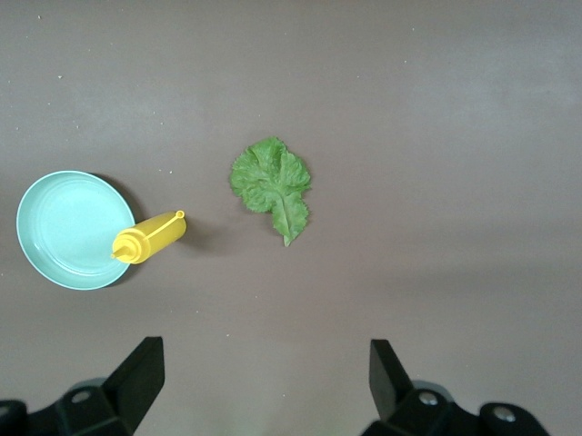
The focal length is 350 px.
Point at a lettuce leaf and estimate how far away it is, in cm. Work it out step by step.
Location: (273, 187)
Edge pixels: (243, 152), (308, 217)
Size in the image = sqrt((308 - 243)^2 + (217 - 152)^2) = 92 px
Physical size ≈ 14.4 cm
Depth = focal length * physical size / size in the image = 350 * 14.4 / 92 = 54.8 cm
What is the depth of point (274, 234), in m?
0.578
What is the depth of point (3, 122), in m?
0.562
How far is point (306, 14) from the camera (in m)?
0.516
